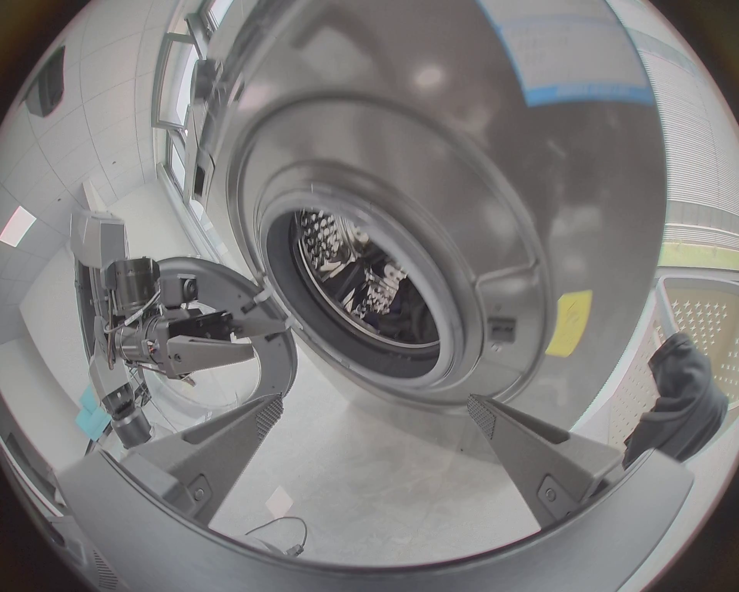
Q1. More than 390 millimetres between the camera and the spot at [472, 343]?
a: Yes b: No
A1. b

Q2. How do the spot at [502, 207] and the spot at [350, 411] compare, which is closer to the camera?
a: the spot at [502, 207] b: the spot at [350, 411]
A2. a

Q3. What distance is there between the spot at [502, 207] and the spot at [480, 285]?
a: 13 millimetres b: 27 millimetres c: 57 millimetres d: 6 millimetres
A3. c

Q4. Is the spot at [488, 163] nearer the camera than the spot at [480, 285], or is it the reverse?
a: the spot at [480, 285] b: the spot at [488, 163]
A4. b

